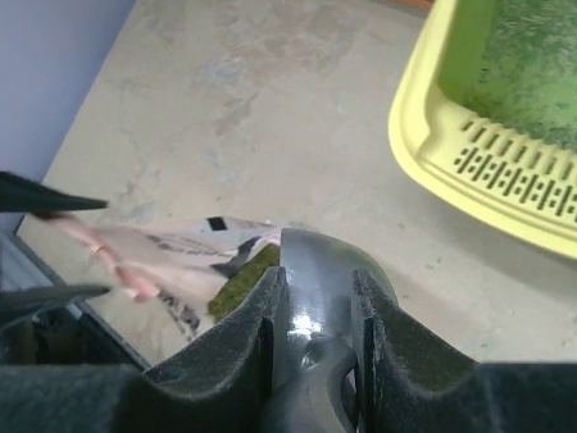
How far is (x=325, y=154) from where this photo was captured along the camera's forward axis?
0.564m

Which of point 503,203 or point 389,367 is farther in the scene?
point 503,203

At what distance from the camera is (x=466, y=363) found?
0.077 meters

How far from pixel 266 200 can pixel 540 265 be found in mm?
303

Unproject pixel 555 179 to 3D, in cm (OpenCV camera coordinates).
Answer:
(19.7, -2.7, 35.7)

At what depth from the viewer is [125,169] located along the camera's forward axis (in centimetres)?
72.3

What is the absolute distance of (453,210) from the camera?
478 mm

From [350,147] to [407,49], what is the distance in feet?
0.403

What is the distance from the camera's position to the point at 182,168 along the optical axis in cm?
66.8

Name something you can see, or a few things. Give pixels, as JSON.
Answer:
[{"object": "grey scoop", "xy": [322, 343]}]

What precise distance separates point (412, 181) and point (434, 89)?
0.395ft

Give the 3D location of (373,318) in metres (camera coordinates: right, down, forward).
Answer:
(0.017, 0.021, 0.101)

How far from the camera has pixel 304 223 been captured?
0.557m

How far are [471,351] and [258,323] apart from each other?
39.8 centimetres

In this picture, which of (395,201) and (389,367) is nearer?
(389,367)

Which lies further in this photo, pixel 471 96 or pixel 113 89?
pixel 113 89

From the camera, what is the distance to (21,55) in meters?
0.736

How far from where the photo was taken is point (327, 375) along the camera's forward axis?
95 millimetres
